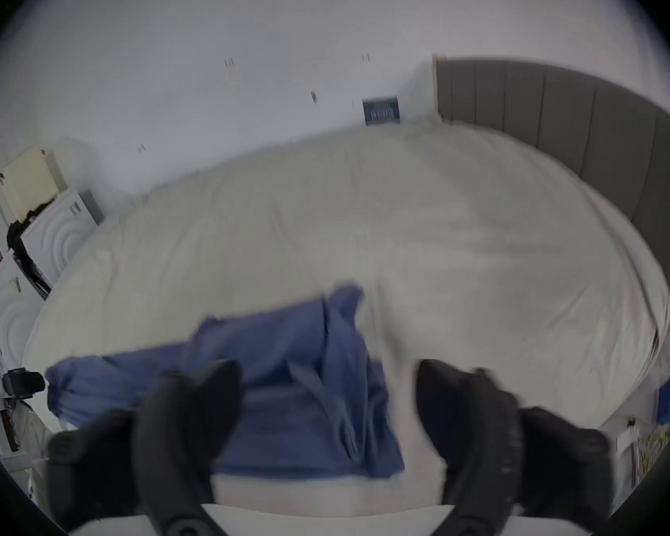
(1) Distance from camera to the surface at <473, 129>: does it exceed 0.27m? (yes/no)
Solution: yes
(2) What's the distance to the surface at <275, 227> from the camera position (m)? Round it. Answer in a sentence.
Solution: Looking through the camera, the surface at <275, 227> is about 0.39m away.
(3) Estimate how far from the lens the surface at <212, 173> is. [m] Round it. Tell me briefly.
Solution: Measured from the camera, the surface at <212, 173> is 0.79m away.
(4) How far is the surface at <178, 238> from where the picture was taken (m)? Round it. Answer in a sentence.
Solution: Judging by eye, the surface at <178, 238> is 0.44m from the camera.
